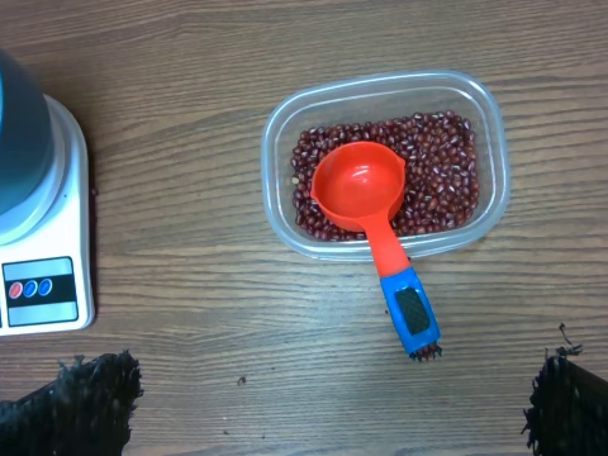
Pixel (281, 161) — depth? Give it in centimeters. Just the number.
28.9
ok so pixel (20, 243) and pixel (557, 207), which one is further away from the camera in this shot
pixel (20, 243)
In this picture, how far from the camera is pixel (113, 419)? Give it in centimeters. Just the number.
8.8
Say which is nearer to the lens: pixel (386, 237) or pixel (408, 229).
pixel (386, 237)
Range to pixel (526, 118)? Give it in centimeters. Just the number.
31.2
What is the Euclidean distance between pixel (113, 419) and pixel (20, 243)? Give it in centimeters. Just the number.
35.3
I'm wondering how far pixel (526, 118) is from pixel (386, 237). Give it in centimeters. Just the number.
16.9
